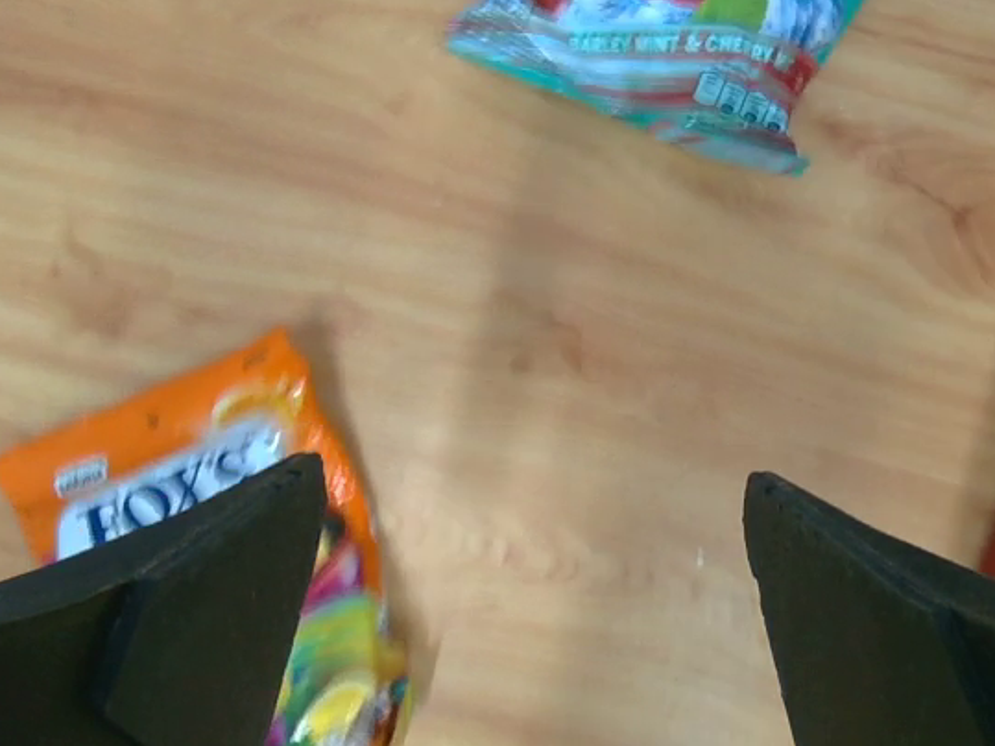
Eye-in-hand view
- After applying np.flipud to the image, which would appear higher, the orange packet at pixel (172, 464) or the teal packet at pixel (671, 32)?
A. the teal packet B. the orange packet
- B
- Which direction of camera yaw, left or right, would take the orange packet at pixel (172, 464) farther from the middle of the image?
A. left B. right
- B
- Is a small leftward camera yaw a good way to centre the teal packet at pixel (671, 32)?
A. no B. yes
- A
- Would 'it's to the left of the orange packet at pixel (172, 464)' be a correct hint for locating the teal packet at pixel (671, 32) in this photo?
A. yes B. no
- B
